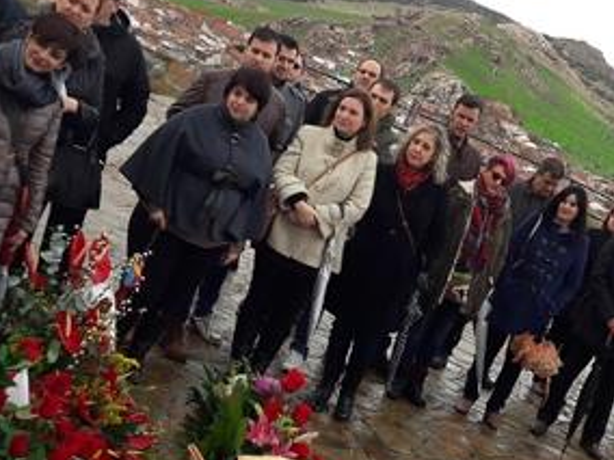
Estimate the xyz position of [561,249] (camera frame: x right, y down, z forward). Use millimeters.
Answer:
(1739, 135, 6320)

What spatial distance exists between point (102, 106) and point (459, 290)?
256 centimetres

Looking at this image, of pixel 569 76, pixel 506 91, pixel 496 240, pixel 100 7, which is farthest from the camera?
pixel 569 76

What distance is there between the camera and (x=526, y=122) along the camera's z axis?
102 feet

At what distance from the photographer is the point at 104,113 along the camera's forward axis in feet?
18.0

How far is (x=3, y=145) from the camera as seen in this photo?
13.7 ft

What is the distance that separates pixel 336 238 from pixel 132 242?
1110 millimetres

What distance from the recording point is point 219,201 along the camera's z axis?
5006mm

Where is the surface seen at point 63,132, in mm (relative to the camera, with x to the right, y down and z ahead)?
(-1224, -498, 4979)

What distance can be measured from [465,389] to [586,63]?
54812 mm

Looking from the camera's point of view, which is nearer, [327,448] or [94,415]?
[94,415]

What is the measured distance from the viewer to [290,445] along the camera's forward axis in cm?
293

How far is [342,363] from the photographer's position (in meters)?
5.73

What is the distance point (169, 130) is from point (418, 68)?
92.6 ft

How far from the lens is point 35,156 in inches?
172

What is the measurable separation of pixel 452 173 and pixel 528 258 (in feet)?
3.60

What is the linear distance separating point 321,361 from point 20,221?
2.99 metres

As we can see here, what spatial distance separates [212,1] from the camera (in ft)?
140

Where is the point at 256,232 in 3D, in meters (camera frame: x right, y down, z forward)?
(-0.27, 0.01, 5.25)

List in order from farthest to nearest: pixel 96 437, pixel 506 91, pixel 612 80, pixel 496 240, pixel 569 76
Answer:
pixel 612 80 → pixel 569 76 → pixel 506 91 → pixel 496 240 → pixel 96 437

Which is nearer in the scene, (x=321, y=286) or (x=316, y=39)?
(x=321, y=286)

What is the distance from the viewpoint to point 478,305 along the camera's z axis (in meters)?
6.32

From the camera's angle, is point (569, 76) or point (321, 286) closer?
point (321, 286)
